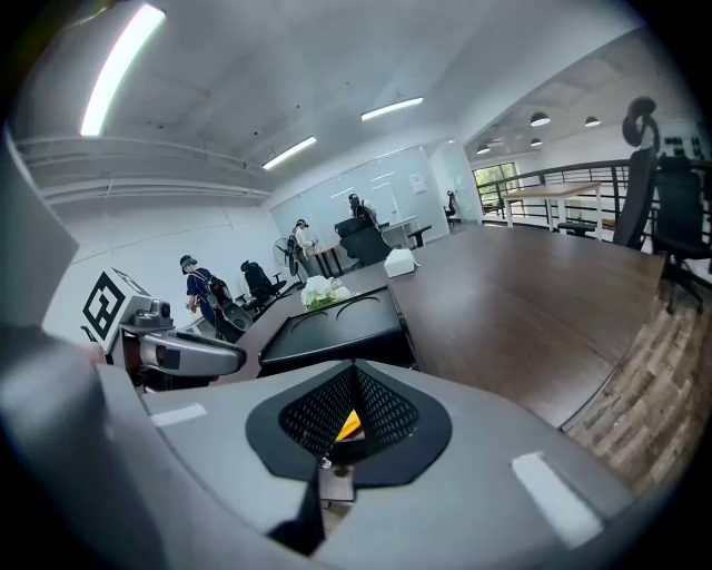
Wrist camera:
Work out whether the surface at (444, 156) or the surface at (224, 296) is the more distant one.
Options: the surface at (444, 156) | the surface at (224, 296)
the surface at (444, 156)
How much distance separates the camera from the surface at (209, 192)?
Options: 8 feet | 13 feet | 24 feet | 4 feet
8 feet
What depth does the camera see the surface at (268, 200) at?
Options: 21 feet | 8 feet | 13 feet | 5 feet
13 feet
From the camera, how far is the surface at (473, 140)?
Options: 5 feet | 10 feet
10 feet
